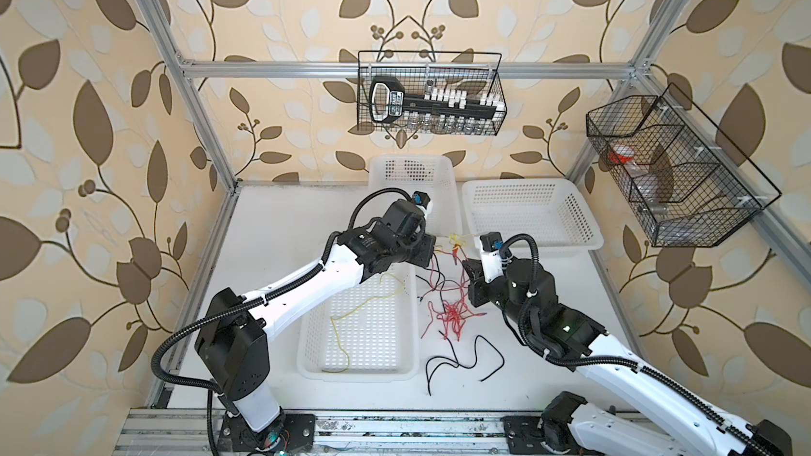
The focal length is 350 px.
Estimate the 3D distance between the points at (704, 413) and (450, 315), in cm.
51.5
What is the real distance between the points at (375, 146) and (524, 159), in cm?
50.1
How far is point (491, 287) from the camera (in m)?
0.666
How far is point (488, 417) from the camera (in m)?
0.780
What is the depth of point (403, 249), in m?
0.653
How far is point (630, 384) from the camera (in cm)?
47.5
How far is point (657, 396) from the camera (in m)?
0.457
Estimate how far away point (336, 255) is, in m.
0.552
